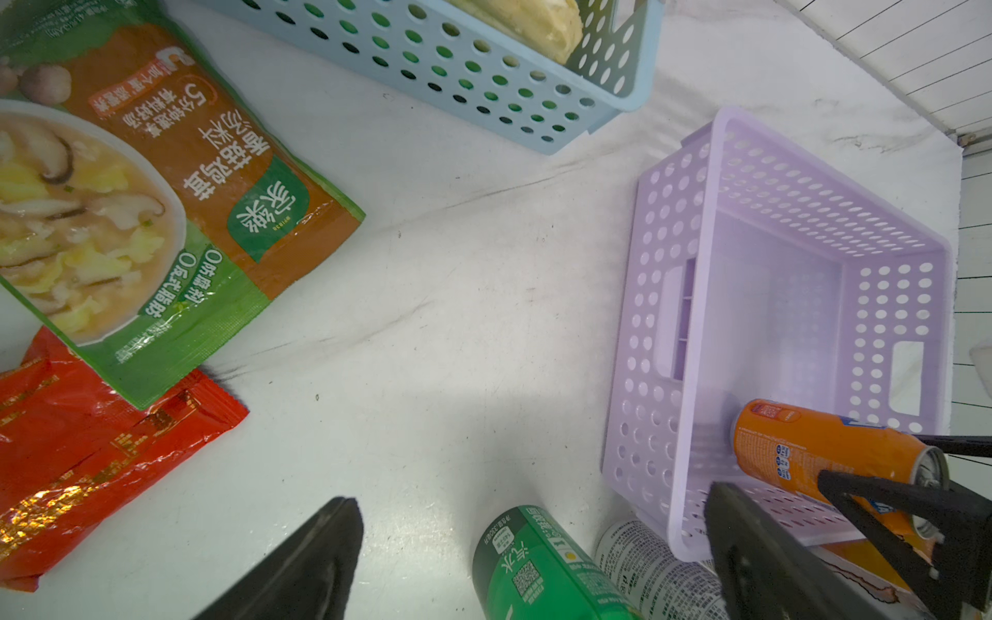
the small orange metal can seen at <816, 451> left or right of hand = Right
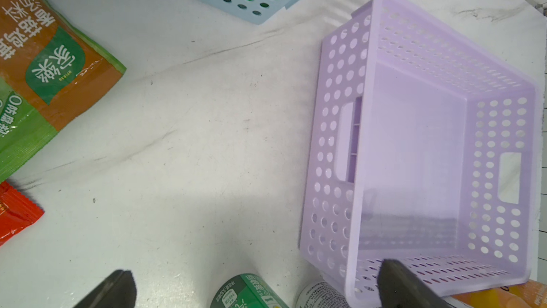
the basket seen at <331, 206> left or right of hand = Right
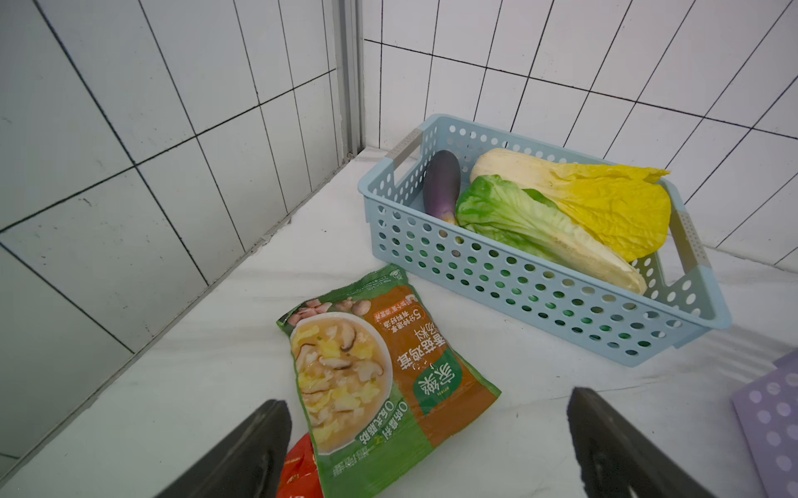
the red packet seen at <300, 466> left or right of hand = Left
